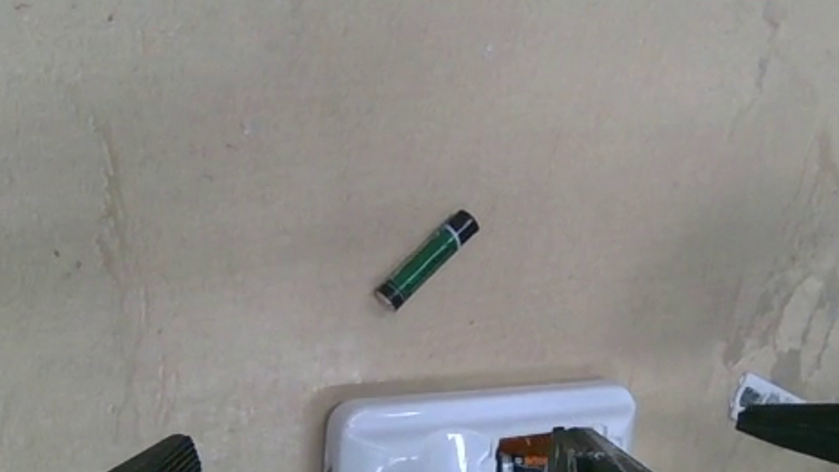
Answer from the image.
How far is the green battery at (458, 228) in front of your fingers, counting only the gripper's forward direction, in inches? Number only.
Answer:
4.7
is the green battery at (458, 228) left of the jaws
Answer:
no
